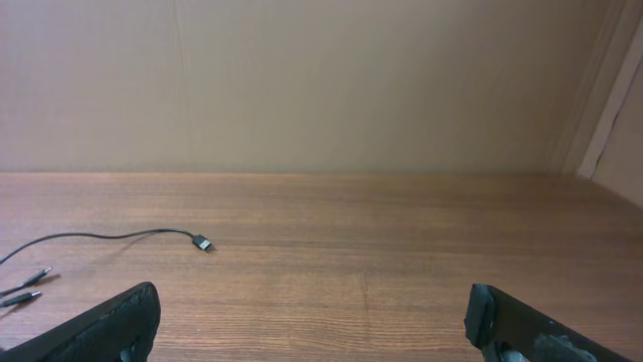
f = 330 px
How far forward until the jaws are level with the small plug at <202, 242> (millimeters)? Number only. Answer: 277
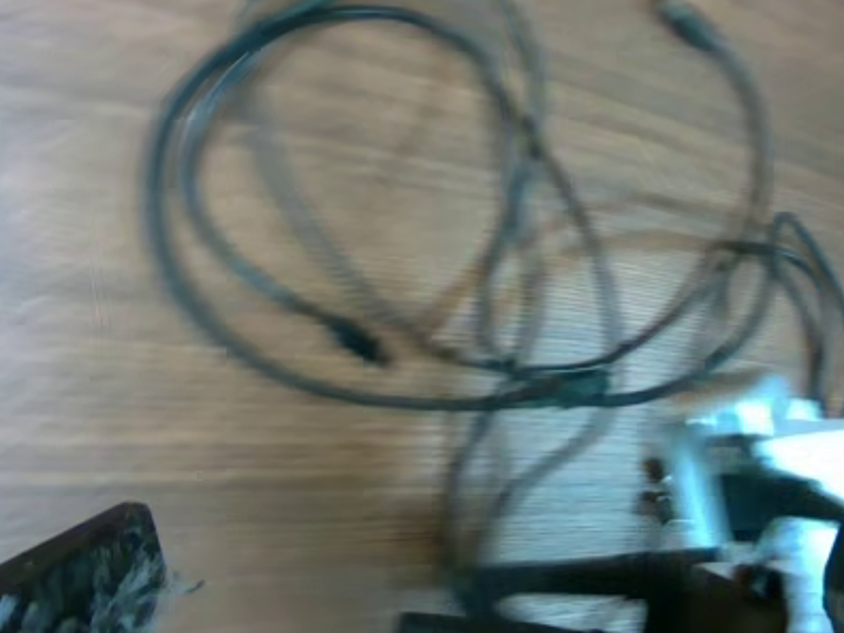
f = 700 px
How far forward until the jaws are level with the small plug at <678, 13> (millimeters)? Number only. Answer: 261
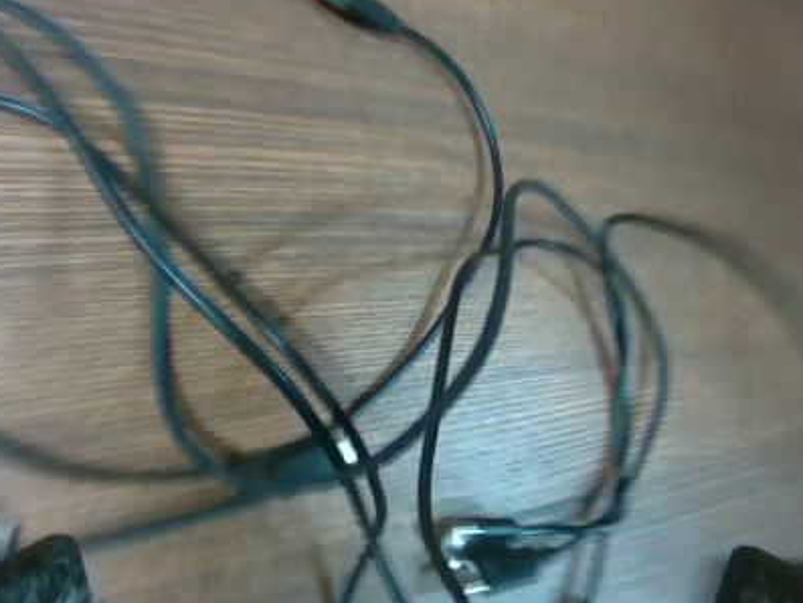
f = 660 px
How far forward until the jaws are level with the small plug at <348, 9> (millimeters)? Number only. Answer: 201
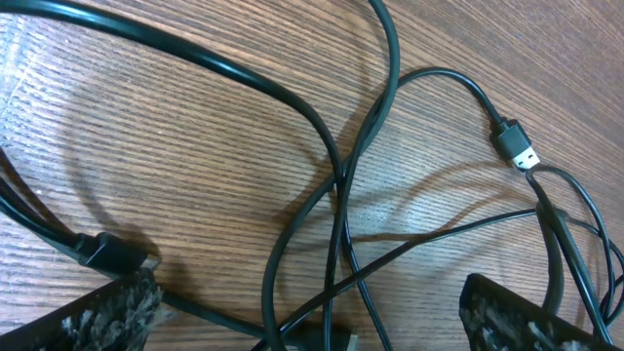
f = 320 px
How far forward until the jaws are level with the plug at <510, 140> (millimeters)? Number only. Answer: 87
